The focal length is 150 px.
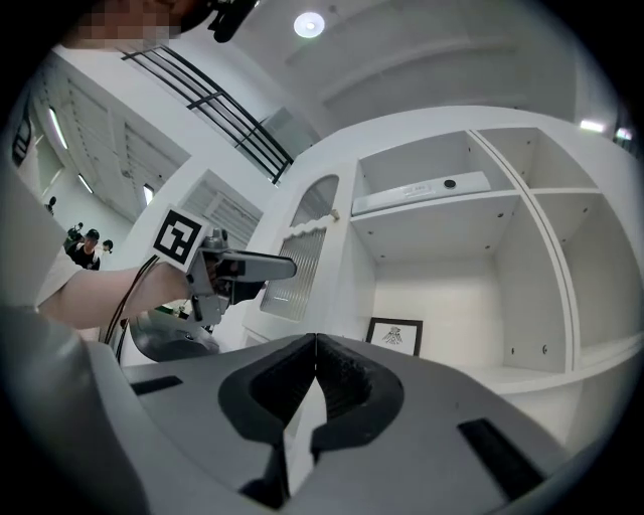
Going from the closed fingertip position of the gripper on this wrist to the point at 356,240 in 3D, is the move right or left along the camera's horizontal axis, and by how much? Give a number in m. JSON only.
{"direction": "right", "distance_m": 0.102}

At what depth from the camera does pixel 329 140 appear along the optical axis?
1747 mm

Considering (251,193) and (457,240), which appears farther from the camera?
(251,193)

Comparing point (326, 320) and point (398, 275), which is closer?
point (326, 320)

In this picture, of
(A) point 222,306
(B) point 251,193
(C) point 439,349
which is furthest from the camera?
(B) point 251,193

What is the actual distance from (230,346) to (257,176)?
68.58 inches

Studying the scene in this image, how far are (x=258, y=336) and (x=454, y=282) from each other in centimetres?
56.4

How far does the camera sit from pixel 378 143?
3.194ft

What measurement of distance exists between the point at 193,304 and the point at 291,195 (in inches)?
54.65

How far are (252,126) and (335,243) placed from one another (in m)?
2.615

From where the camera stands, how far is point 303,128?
2.688m

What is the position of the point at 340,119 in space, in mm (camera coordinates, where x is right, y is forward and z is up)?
(527, 3106, 3625)

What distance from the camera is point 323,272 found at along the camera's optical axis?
32.6cm

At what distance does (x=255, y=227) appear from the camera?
7.822 feet

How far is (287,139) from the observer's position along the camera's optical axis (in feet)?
11.716

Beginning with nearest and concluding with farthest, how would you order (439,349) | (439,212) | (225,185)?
(439,212) → (439,349) → (225,185)

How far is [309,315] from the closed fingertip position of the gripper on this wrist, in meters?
0.196

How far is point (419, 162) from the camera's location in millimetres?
432

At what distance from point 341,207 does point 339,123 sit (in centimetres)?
438.5

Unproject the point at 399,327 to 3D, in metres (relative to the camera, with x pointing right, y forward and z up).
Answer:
(0.222, 0.374, -0.192)

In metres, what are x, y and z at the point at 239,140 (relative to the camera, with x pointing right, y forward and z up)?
(-1.111, 1.643, 1.641)

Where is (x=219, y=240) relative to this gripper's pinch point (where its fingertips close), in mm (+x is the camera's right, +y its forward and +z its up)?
(-123, 69, 76)

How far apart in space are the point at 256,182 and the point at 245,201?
276 mm

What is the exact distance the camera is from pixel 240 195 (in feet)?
4.791

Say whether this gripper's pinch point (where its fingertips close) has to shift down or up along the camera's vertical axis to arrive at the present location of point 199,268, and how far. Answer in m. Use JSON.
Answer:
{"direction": "up", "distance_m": 0.042}

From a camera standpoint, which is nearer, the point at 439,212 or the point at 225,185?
the point at 439,212

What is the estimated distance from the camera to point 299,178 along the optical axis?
1.512m
